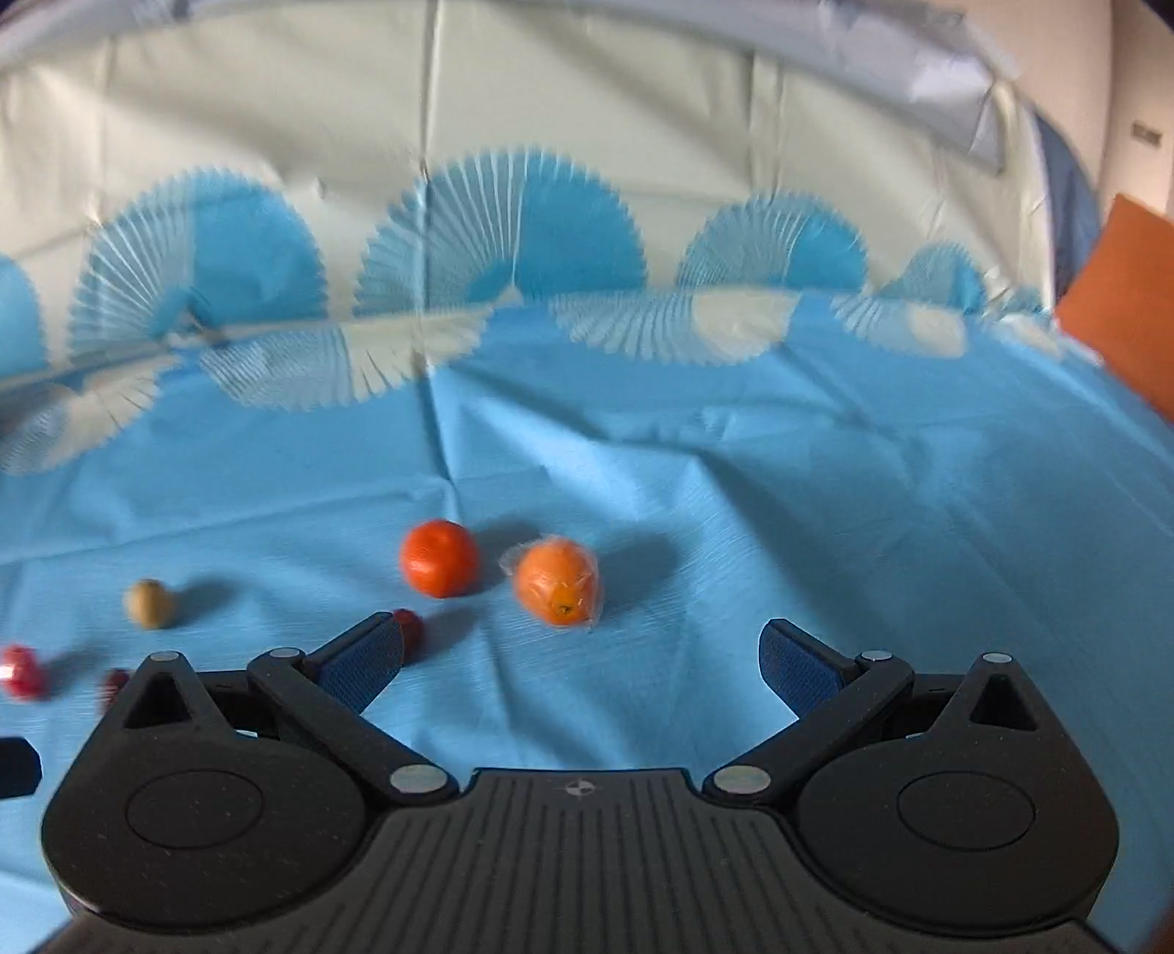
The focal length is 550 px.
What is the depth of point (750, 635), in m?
0.226
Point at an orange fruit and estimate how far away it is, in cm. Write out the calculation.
Pixel: (438, 555)
Edge pixels: (431, 521), (446, 597)
Apparent span = sqrt((446 - 431)**2 + (597 - 521)**2) = 77 px
Real span ~ 3.5 cm
Depth = focal length * real span / apparent span = 550 * 3.5 / 77 = 25.0 cm
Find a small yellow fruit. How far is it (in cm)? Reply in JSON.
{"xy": [148, 601], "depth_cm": 20.3}
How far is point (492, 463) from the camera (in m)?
0.317
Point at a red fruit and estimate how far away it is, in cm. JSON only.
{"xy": [417, 624], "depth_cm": 22.9}
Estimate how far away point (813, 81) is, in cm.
43.6
